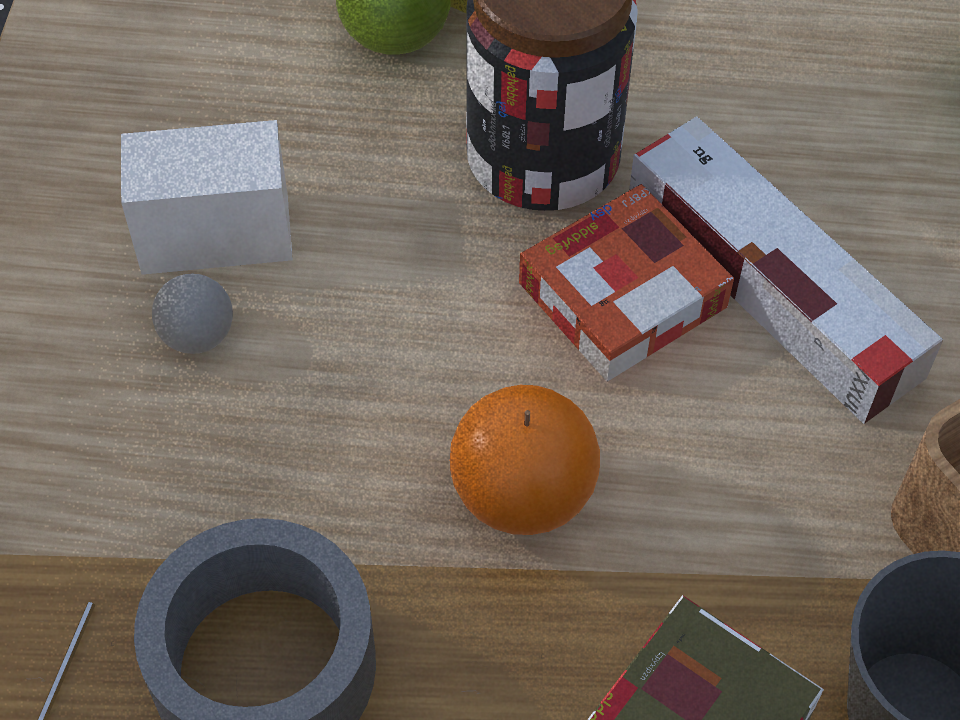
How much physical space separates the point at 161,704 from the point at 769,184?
0.41 meters

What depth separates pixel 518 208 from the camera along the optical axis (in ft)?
2.95

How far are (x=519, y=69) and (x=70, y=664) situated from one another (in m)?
0.35

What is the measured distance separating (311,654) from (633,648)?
14.8 cm

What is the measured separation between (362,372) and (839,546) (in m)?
0.25

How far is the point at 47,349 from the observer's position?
33.39 inches

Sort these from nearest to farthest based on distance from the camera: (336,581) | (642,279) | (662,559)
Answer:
1. (336,581)
2. (662,559)
3. (642,279)

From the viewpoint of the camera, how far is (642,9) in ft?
3.23

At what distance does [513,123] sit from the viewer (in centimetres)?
83.9

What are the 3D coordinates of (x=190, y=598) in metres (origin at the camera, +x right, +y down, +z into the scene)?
(-0.130, 0.107, 0.740)

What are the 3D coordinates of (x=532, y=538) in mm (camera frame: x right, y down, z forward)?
(25, 86, 790)

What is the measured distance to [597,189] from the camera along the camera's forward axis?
89.4cm

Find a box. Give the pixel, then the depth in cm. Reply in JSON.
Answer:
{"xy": [624, 281], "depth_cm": 83.9}

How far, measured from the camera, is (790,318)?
0.83 m

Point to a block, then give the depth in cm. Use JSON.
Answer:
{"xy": [206, 197], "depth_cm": 82.8}

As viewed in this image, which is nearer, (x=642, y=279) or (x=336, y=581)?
(x=336, y=581)

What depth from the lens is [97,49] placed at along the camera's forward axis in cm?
96.3

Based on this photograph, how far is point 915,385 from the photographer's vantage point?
836 mm

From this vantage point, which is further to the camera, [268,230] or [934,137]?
[934,137]
